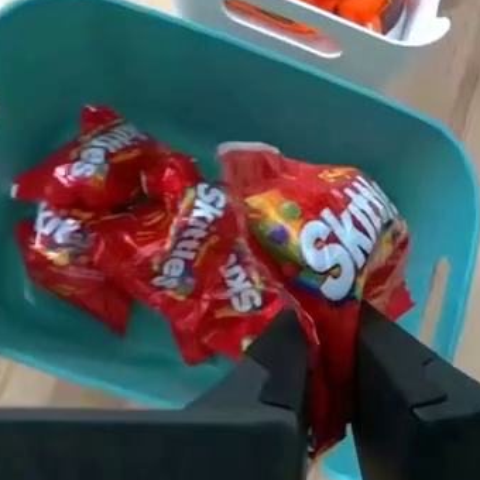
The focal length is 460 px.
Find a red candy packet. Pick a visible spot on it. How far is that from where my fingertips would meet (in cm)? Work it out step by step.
Where the fingertips would meet: at (329, 321), depth ≈ 11.0 cm
Red candy packet: at (52, 236), depth ≈ 19.7 cm
Forward = object depth − fingertip depth = 19.7 − 11.0 = 8.7 cm
Right of the fingertips ≈ -11.1 cm
Down from the fingertips ≈ -2.1 cm
Straight-line distance = √(forward² + right² + down²) = √(8.7² + (-11.1)² + (-2.1)²) = 14.3 cm
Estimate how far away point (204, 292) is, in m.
0.213
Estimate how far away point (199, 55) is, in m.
0.188
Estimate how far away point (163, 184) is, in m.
0.207
